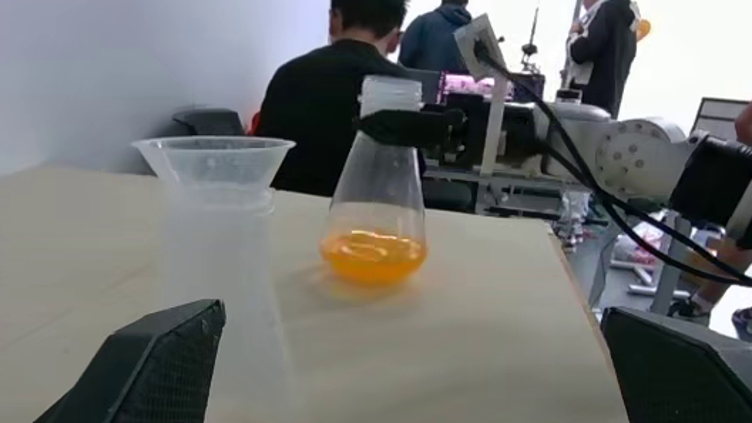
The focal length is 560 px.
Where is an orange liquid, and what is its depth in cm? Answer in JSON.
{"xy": [363, 257], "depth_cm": 45.1}
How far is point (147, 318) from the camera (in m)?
0.091
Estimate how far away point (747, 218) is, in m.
0.348
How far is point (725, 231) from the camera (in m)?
0.368
